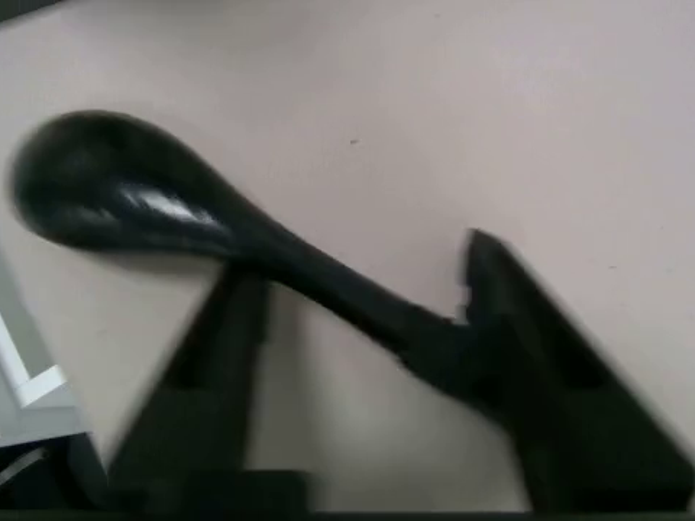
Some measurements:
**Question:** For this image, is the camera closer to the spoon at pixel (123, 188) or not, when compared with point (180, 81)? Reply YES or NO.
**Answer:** YES

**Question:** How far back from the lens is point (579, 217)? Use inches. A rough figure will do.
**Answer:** The camera is 5 in from point (579, 217).

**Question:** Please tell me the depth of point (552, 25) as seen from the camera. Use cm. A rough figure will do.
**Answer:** It's about 15 cm away.

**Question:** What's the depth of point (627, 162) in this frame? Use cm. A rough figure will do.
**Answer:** About 14 cm.

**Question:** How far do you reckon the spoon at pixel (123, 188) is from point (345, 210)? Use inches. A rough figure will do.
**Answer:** I get 2 in.

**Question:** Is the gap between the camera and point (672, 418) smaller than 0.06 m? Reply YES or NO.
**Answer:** NO

